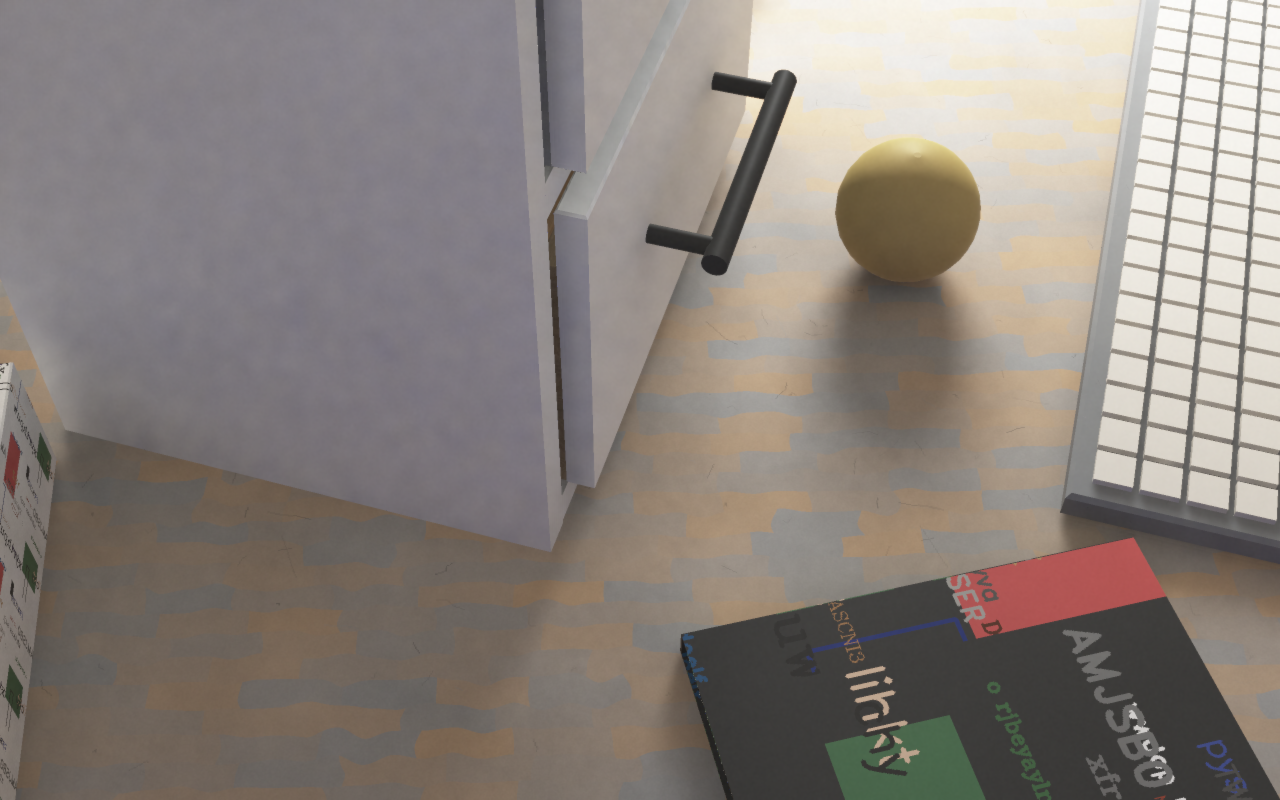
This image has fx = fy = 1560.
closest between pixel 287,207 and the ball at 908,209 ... pixel 287,207
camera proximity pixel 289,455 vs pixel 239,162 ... pixel 239,162
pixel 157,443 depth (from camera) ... 66.5 centimeters
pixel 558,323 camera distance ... 57.1 centimeters
